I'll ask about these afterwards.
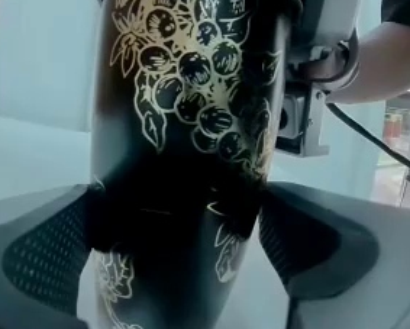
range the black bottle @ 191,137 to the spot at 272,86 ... 38 mm
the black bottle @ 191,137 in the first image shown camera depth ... 76 mm
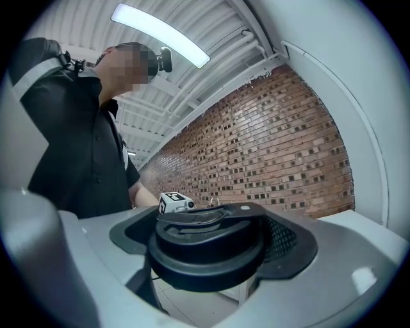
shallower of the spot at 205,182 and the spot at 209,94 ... The spot at 205,182
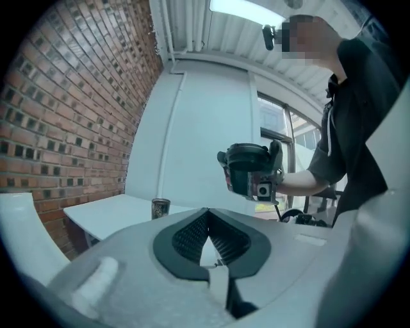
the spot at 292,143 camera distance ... 1336 mm
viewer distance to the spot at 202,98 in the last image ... 1010 mm
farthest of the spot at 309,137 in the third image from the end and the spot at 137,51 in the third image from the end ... The spot at 309,137 in the third image from the end
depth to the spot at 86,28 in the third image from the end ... 453 mm
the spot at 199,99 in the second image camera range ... 1895 mm
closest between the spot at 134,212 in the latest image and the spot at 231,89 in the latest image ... The spot at 134,212 in the latest image
